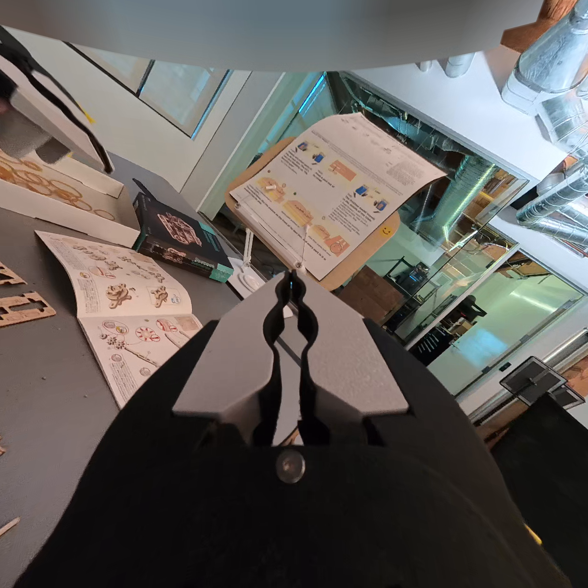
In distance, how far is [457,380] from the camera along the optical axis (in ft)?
12.24

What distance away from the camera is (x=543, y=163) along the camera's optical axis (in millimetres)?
2122

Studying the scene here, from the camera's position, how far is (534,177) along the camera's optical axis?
2.15m

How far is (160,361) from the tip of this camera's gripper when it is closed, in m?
0.20

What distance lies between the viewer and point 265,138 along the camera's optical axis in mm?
3518

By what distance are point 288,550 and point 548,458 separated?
0.91 metres

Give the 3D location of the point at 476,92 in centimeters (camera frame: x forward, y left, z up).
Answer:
(228.7, -169.7, 186.4)

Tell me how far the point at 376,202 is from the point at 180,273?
1.307 ft

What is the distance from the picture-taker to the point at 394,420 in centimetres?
6.2

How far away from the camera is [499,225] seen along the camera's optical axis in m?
3.27

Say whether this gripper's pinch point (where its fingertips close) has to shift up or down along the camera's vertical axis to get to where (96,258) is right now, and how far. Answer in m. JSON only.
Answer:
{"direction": "up", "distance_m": 0.032}

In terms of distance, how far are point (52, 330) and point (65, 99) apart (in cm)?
21.5

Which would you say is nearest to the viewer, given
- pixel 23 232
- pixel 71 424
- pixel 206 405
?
pixel 206 405

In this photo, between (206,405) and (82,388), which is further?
(82,388)

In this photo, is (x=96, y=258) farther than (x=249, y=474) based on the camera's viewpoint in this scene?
Yes

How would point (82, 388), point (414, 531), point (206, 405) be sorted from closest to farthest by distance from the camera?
point (414, 531) < point (206, 405) < point (82, 388)

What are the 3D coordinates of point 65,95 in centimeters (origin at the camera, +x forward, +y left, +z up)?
(23.8, 22.0, 19.2)

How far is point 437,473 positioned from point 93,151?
0.31 m

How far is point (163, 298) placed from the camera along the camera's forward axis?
334 millimetres

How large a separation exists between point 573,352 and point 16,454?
5.24m

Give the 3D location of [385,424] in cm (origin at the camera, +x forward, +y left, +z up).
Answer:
(6.1, -2.3, -3.2)

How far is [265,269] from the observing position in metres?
3.58

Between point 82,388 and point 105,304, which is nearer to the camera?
point 82,388

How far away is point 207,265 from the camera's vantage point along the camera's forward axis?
465mm

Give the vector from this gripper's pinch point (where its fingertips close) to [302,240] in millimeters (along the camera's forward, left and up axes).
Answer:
(340, -18, 94)

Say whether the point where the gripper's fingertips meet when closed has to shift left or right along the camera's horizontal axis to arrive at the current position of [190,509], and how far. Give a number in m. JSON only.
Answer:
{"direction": "left", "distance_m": 0.017}

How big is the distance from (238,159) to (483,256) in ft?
12.64
